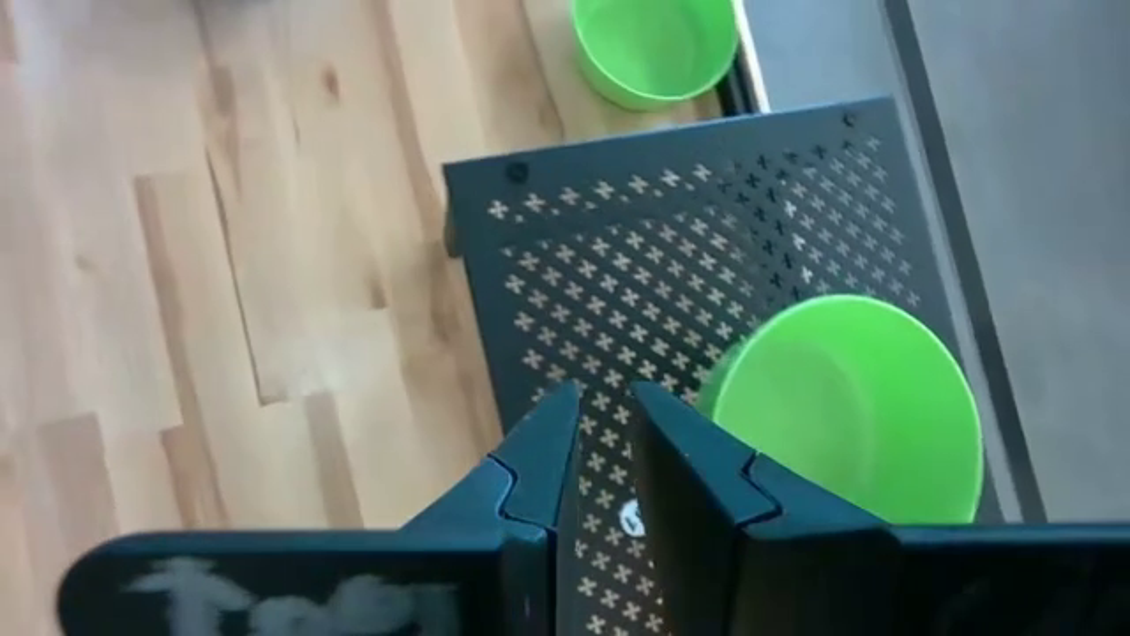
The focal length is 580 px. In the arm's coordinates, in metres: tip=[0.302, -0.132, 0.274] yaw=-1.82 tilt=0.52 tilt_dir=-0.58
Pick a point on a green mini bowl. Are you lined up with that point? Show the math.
Green mini bowl: at (657, 45)
Where the gripper would land: (502, 398)
Gap right in the image: about 0.111 m
Gap up in the image: about 0.261 m
Image right, in the arm's axes = (cos(yaw), sin(yaw)) = (cos(-1.82), sin(-1.82)) = (-0.247, -0.969)
Image up, in the arm's axes = (-sin(yaw), cos(yaw)) = (0.969, -0.247)
Move = gap right * image right + gap up * image up = 0.111 * (-0.247, -0.969) + 0.261 * (0.969, -0.247) = (0.225, -0.172) m
Target = tip + move = (0.302, -0.132) + (0.225, -0.172) = (0.527, -0.304) m
Distance to move = sqrt(0.225^2 + (-0.172)^2) = 0.283 m
Lined up (within 0.02 m)? 0.283 >= 0.02, so no
